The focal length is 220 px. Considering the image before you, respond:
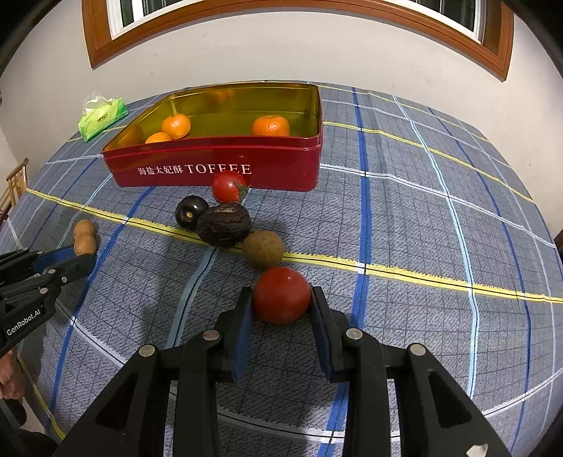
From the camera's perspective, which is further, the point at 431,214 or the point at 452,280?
the point at 431,214

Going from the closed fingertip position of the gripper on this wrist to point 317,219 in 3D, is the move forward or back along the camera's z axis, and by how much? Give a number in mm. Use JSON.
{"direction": "forward", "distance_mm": 36}

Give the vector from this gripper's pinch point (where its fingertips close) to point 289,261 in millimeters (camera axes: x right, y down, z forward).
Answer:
(5, -22, 16)

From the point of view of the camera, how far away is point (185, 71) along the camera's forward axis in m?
0.509

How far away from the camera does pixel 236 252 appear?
15.0 centimetres

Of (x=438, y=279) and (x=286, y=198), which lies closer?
(x=438, y=279)

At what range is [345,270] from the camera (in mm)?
140

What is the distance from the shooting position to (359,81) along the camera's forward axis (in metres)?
0.478

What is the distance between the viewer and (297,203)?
0.575 ft

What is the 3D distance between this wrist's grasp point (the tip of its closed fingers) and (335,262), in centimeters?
4.5

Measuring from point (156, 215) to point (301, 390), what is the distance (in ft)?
0.581

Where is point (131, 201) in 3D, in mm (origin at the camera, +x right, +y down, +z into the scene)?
(-155, -38, 185)

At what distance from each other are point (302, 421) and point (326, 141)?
265 millimetres

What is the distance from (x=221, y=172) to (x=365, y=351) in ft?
0.512

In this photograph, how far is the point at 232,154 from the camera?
16.0cm

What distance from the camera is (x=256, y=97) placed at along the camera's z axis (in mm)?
269

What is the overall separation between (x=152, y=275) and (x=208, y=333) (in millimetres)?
90

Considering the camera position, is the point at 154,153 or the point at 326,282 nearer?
the point at 326,282

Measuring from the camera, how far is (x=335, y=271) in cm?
14.0

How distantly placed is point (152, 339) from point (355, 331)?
0.398 ft

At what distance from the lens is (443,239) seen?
0.153m

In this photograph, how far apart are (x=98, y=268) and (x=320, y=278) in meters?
0.185

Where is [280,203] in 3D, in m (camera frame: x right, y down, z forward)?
(0.001, -0.029, 0.175)

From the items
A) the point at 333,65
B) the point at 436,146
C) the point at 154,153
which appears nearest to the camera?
the point at 154,153

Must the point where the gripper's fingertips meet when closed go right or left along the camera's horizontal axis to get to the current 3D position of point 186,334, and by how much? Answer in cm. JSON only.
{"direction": "left", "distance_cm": 5.9}

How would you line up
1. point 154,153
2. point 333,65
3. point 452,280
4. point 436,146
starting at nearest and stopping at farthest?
1. point 452,280
2. point 154,153
3. point 436,146
4. point 333,65

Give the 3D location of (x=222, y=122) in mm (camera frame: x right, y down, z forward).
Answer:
(-84, -169, 274)
